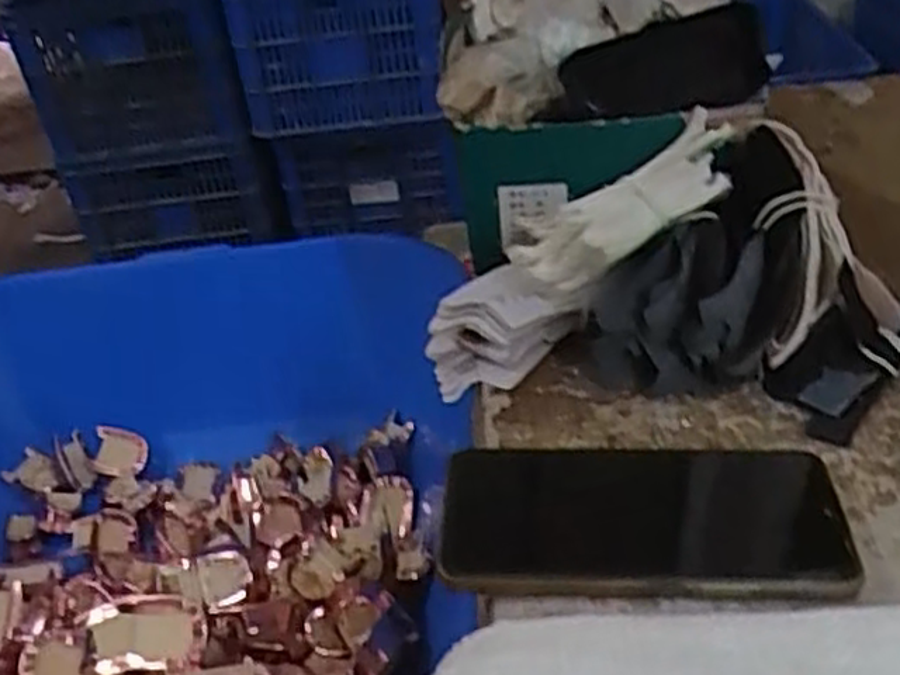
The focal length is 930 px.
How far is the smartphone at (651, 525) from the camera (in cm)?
38.7
